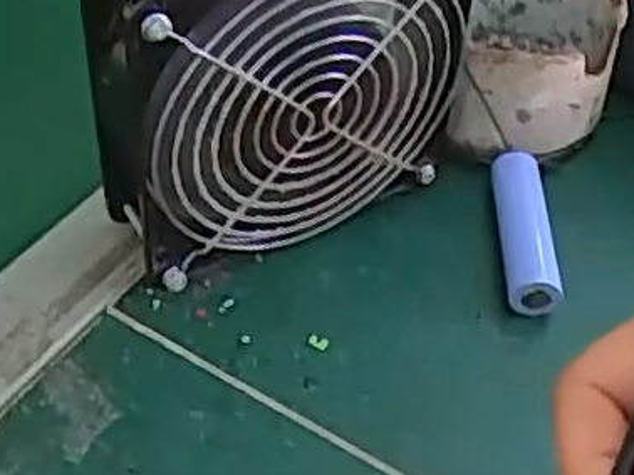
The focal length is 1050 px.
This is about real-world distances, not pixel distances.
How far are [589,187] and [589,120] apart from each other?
0.026m

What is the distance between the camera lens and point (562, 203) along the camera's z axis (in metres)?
0.394

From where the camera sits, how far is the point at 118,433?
321 mm

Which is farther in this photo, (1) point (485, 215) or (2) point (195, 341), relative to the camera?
(1) point (485, 215)

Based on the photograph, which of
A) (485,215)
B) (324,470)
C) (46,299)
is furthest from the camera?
(485,215)

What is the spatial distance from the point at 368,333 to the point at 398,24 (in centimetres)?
10.3

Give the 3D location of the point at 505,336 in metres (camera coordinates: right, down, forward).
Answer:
(0.064, 0.033, 0.355)

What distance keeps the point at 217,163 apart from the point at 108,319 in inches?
2.67

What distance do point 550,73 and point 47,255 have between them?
0.626 ft

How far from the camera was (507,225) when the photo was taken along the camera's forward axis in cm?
38.6

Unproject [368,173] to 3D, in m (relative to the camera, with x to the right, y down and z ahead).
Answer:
(0.018, -0.022, 0.366)

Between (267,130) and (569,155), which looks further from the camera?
(569,155)

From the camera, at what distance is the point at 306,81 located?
31.9 centimetres

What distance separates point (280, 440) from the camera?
0.321m

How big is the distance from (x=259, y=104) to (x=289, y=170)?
0.036 metres

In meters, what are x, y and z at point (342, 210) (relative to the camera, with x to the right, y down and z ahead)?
(0.009, -0.010, 0.373)

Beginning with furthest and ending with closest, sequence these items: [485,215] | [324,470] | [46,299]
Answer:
1. [485,215]
2. [46,299]
3. [324,470]

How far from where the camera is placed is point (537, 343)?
354mm

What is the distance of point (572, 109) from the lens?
391 mm

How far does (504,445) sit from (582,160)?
0.134 meters

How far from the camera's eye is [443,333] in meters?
0.355

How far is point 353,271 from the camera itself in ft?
1.211

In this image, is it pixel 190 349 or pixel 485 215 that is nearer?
pixel 190 349
